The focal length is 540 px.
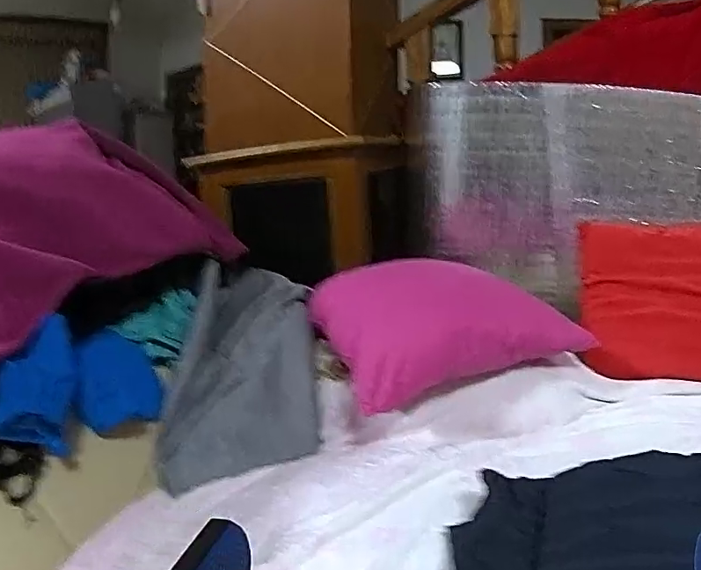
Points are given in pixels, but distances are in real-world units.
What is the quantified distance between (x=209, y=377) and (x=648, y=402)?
0.72 meters

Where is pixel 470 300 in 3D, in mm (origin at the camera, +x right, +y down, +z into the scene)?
(181, 22, 806)

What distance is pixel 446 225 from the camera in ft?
4.18

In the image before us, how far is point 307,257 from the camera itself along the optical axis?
3.912 ft

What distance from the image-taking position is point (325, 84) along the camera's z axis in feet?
3.56

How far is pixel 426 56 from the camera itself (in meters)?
1.25

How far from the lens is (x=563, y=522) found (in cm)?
45.2

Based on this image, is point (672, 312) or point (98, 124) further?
point (98, 124)

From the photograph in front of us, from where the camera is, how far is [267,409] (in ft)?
2.62

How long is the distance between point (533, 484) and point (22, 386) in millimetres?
582

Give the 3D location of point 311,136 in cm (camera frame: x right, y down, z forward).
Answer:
(-9.0, -31.3, 111.9)

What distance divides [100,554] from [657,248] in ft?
3.80

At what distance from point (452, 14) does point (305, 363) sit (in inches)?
36.22

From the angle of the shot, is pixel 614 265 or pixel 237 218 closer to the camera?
pixel 614 265

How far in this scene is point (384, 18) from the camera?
1.22 metres

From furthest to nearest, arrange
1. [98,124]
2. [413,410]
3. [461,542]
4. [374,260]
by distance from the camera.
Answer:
[98,124] → [374,260] → [413,410] → [461,542]

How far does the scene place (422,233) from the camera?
1.30 meters

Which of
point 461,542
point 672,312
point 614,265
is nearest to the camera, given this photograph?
point 461,542

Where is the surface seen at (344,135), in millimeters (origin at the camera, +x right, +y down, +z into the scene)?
(-22, -310, 1095)

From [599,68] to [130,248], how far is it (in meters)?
1.00

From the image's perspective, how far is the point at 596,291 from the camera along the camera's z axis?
1056mm

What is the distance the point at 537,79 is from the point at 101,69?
4.34 metres

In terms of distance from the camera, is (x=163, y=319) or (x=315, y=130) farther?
(x=315, y=130)
